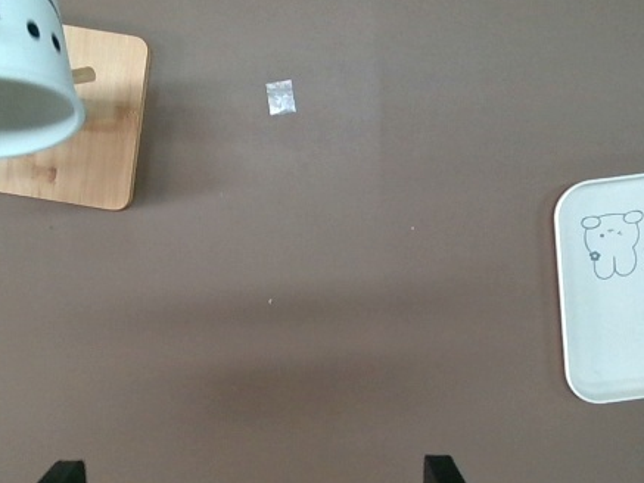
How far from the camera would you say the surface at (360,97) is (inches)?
21.2 inches
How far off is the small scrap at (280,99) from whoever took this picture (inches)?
21.0 inches
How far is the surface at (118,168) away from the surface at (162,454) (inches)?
11.2 inches
